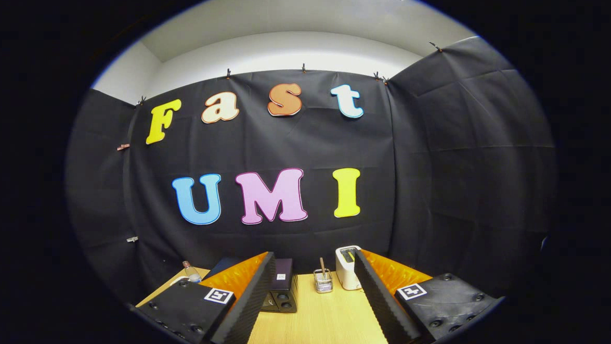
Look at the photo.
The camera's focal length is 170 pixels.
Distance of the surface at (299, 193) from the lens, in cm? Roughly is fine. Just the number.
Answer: 84
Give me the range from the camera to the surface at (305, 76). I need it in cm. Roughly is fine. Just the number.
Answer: 87
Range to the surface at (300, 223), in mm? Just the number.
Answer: 835
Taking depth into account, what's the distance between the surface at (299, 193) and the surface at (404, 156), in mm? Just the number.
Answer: 648
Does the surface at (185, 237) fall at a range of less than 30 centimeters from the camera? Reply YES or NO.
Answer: NO
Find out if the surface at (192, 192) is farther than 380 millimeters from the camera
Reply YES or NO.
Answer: YES
